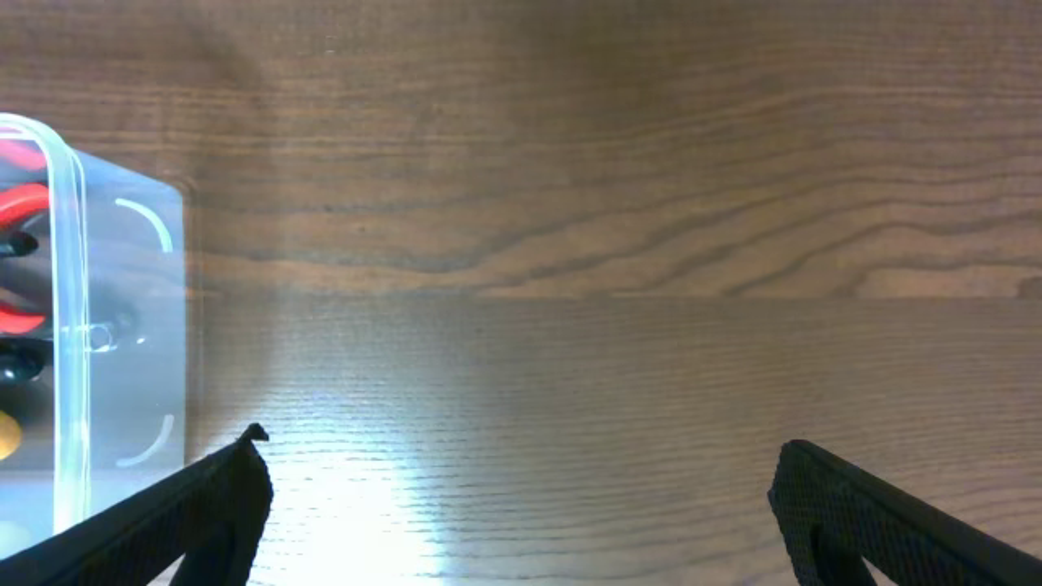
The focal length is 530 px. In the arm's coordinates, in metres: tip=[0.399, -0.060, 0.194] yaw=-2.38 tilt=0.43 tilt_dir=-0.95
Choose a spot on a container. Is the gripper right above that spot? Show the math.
Container: pixel (59, 284)
Where the gripper would land: (493, 352)
Error right in the picture ≈ -0.163 m
Error up in the picture ≈ 0.036 m
Picture right, in the arm's axes = (cos(yaw), sin(yaw)) = (cos(-2.38), sin(-2.38)) = (-0.724, -0.690)
Picture up, in the arm's axes = (-sin(yaw), cos(yaw)) = (0.690, -0.724)
Move = error right * picture right + error up * picture up = -0.163 * (-0.724, -0.690) + 0.036 * (0.690, -0.724) = (0.143, 0.086) m
Goal = tip + move = (0.399, -0.060) + (0.143, 0.086) = (0.542, 0.026) m
Distance to move = sqrt(0.143^2 + 0.086^2) = 0.167 m
Lined up (within 0.02 m)? 0.167 >= 0.02, so no
